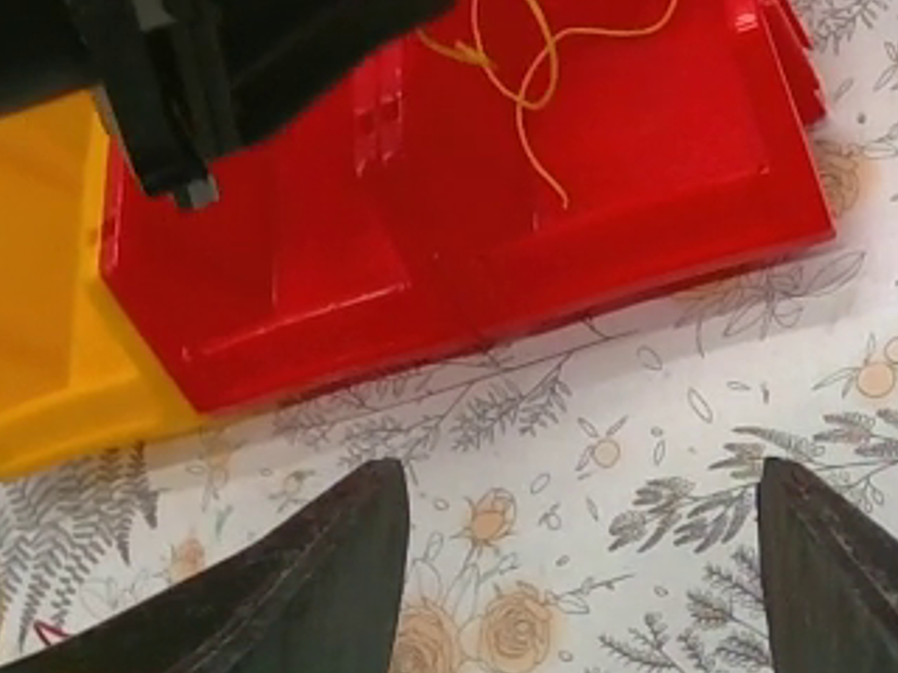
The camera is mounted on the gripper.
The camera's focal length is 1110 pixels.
(1) Compared with the jaws, is the yellow bin at pixel (12, 343) on the left or the right?
Solution: Left.
(2) Left of the end effector or right of it, where's the glossy red bin at pixel (394, 236)?
Solution: Left.
(3) How far ahead of the fingertips, along the approach axis, is the yellow bin at pixel (12, 343), in meters?
Solution: About 0.224 m.
(4) What is the projected distance from the fingertips to the glossy red bin at pixel (394, 236) along the approach direction, in meters?
Solution: About 0.167 m.
